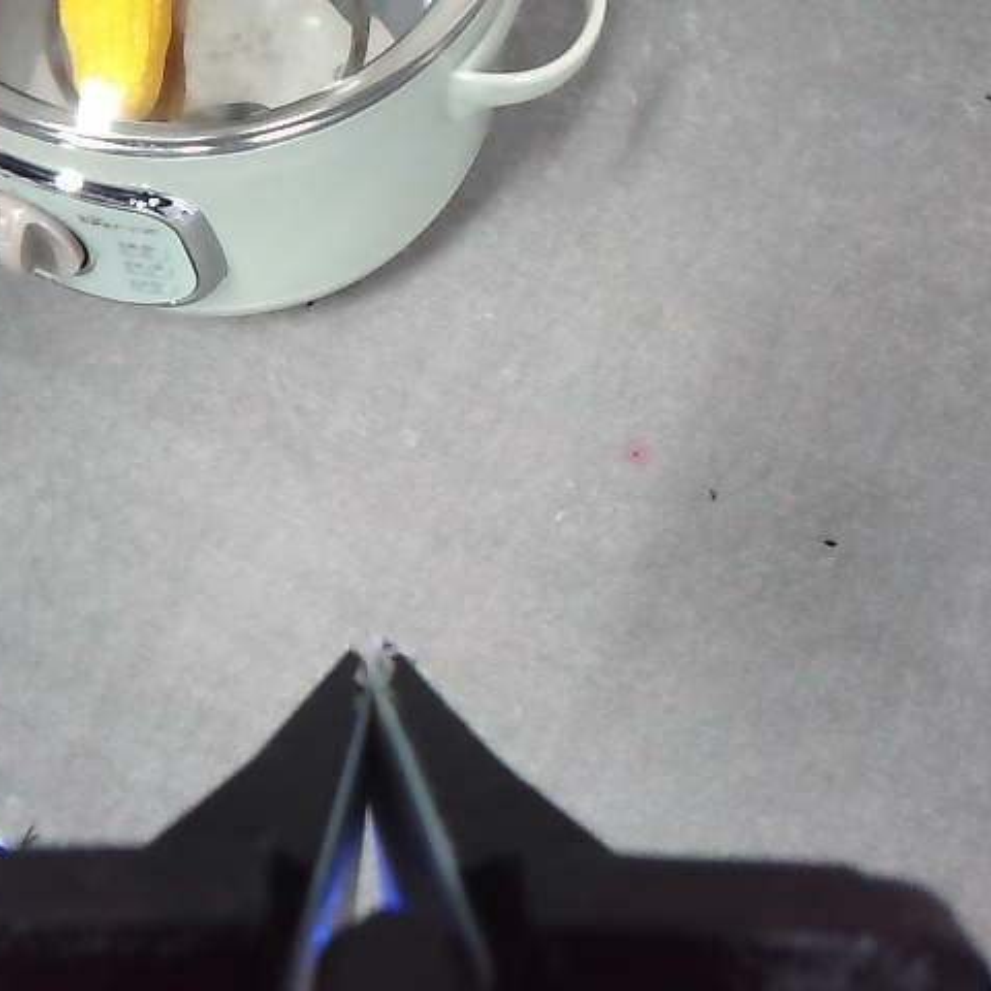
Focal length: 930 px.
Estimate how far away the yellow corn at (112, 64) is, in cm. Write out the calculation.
Actual size ≈ 3.6 cm
Opposite edges: (69, 64), (168, 64)
Apparent size = 168 − 69 = 99 px
Depth = focal length × actual size / apparent size = 930 × 3.6 / 99 = 33.8 cm
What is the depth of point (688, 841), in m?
0.37
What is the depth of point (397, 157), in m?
0.33
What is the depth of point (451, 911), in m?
0.08
